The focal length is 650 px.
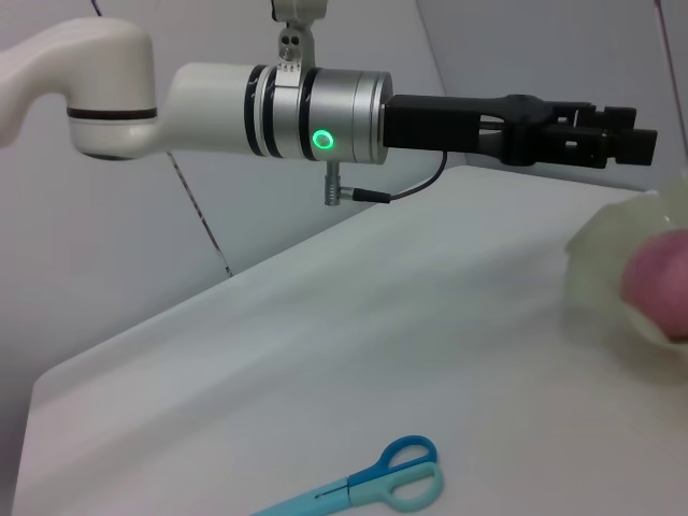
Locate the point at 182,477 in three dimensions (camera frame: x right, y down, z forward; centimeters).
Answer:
(-11.9, 15.3, 46.1)

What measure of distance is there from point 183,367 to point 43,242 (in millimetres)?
254

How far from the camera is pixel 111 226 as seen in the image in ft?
2.529

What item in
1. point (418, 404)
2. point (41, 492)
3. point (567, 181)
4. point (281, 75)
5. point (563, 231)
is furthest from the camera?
point (567, 181)

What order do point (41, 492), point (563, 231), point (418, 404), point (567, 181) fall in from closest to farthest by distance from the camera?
point (418, 404), point (41, 492), point (563, 231), point (567, 181)

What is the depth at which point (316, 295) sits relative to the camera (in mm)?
666

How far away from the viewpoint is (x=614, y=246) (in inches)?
17.63

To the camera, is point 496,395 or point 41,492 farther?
point 41,492

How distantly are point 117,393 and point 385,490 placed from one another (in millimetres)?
357

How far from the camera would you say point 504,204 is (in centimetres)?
70.5

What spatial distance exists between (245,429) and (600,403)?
25.2cm

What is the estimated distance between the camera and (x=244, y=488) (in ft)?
1.389

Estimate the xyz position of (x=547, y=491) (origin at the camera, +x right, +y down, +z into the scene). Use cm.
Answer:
(9.9, 11.7, 33.1)

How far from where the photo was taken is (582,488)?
324 millimetres

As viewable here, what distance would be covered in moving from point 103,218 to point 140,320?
13.5cm

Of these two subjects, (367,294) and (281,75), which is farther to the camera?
(367,294)

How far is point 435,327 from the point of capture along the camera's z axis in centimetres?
51.9

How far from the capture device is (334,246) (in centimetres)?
78.0

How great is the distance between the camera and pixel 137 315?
0.807 m

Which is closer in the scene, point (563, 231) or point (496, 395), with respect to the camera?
point (496, 395)

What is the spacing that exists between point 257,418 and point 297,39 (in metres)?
0.276

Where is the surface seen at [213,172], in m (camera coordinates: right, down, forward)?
(-0.170, -0.108, 0.806)

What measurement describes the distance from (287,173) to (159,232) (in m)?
0.176
